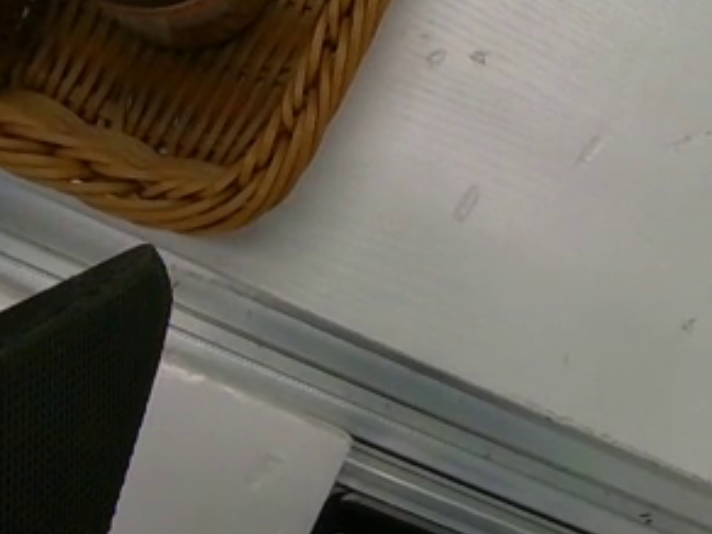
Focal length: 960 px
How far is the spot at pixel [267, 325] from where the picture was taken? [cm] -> Roughly 34.3 cm.
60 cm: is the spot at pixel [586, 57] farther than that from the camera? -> No
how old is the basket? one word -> Unknown
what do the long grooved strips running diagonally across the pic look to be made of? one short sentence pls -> They look like metal, probably aluminium.
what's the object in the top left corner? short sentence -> It's a brown woven wicker basket.
